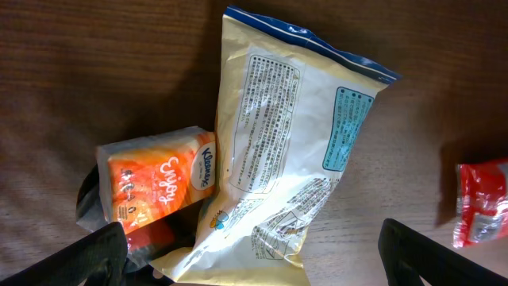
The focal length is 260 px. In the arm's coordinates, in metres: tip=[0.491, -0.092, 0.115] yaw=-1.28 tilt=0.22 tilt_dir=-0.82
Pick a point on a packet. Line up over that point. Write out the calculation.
Packet: at (482, 198)
Spot straight below the gripper: (229, 152)
Gap right in the image ≈ 0.253 m
Gap up in the image ≈ -0.073 m
Image right, in the arm's axes = (cos(yaw), sin(yaw)) = (cos(-1.28), sin(-1.28)) = (0.287, -0.958)
Image up, in the arm's axes = (-sin(yaw), cos(yaw)) = (0.958, 0.287)
Move = gap right · image right + gap up · image up = 0.253 · (0.287, -0.958) + (-0.073) · (0.958, 0.287) = (0.003, -0.263) m
Goal = tip + move = (0.491, -0.092) + (0.003, -0.263) = (0.494, -0.355) m
Distance to move = √(0.003² + (-0.263)²) = 0.263 m
Lined up before moving (within 0.02 m)? 0.263 ≥ 0.02, so no
